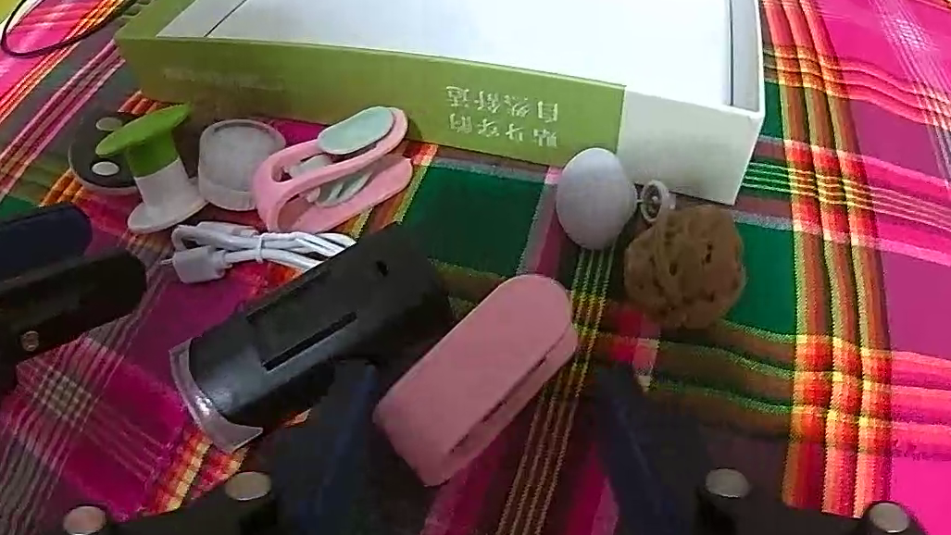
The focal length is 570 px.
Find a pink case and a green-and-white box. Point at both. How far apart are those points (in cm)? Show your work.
Pink case: pixel (449, 406), depth ≈ 10.7 cm
Green-and-white box: pixel (527, 27), depth ≈ 22.2 cm
Gap across the image ≈ 12.0 cm
Depth gap = 22.2 - 10.7 = 11.5 cm
Distance = √(gap across the image² + depth gap²) = √(12.0² + 11.5²) = 16.6 cm
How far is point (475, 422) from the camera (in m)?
0.10
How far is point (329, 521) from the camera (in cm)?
7.4
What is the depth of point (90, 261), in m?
0.12
